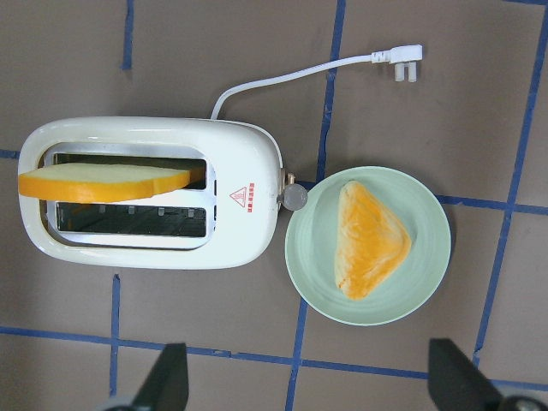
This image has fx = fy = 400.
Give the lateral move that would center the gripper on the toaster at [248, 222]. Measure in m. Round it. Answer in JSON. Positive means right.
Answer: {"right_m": -0.04}
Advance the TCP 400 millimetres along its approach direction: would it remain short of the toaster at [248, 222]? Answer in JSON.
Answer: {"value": false}
